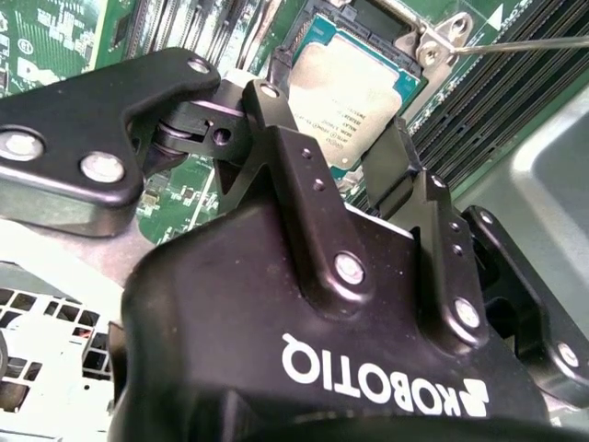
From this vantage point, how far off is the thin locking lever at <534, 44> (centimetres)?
10.7 centimetres
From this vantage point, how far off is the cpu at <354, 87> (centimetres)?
13.8 centimetres
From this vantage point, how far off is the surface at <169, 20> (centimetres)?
12.9 centimetres
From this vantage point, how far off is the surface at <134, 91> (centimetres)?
7.8 centimetres
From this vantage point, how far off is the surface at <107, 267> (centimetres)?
6.1 centimetres
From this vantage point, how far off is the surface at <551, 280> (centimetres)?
13.7 centimetres
